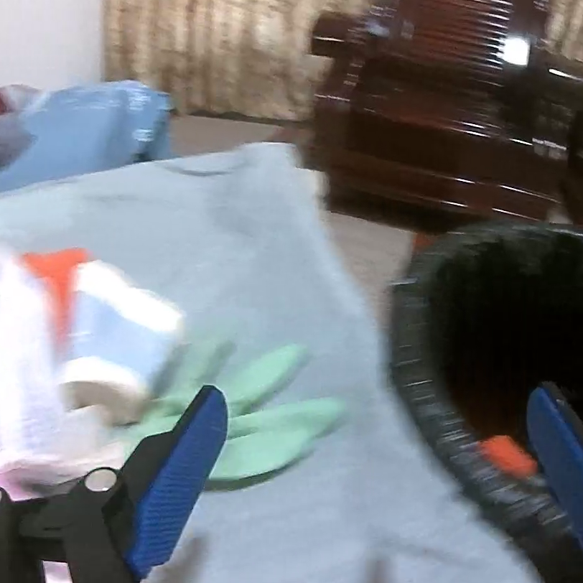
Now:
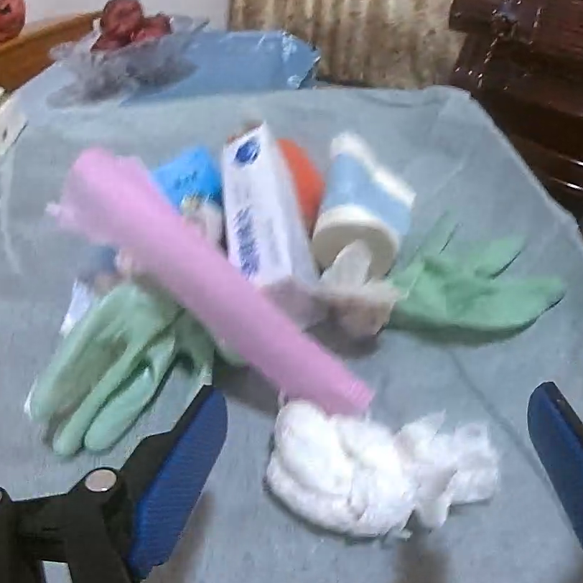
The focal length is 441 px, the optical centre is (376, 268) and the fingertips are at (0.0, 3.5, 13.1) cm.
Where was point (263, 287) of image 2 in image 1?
[1, 466]
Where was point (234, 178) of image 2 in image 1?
out of view
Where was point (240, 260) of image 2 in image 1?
out of view
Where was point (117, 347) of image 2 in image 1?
out of view
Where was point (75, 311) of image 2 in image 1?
out of view
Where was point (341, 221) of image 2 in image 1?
[71, 380]
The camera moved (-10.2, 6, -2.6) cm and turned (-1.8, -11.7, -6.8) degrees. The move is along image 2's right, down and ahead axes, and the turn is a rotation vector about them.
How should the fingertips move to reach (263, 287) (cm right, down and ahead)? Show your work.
Match in image 1: (1, 466)
Lens distortion: too large to triangulate
Depth by eye ≈ 19.4 cm
Right of the camera = (x - centre x) · depth / focal length = (263 - 376) · 19.4 / 441 = -5.0 cm
Down from the camera = (y - centre y) · depth / focal length = (287 - 268) · 19.4 / 441 = 0.8 cm
Offset = (right, down, depth) - fingertips = (-5.0, 0.8, 19.4) - (0.0, 3.5, 13.1) = (-5.0, -2.7, 6.3) cm
Between the fingers? no
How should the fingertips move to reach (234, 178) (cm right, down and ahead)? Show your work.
Match in image 1: out of view, so can't triangulate
Depth by eye ≈ 22.7 cm
Right of the camera ≈ -7.7 cm
Down from the camera ≈ -4.9 cm
Offset = (right, down, depth) - fingertips = (-7.7, -4.9, 22.7) - (0.0, 3.5, 13.1) = (-7.7, -8.4, 9.6) cm
Between the fingers? no
